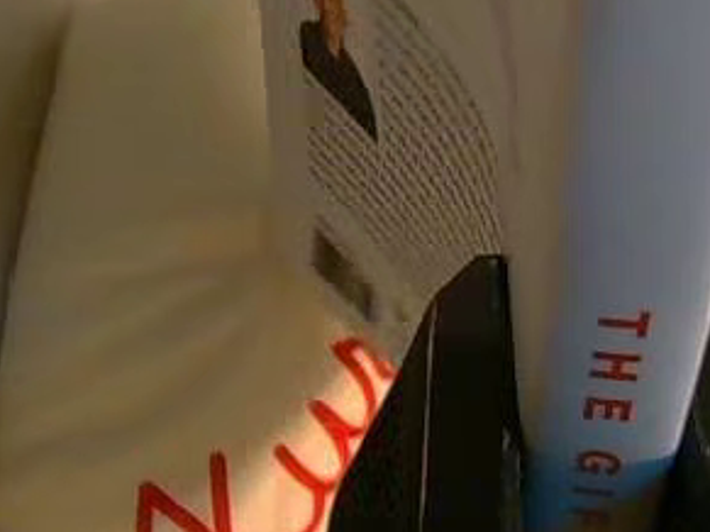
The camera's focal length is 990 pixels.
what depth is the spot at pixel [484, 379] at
approx. 3.0 in
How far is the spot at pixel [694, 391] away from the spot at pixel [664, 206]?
approx. 0.7 in
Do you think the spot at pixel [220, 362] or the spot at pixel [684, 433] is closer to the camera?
the spot at pixel [684, 433]
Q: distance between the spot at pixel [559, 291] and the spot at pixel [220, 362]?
approx. 7.2 in
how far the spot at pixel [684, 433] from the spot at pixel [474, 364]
approx. 0.7 in
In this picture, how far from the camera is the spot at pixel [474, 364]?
approx. 3.1 in
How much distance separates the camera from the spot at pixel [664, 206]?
approx. 2.4 in
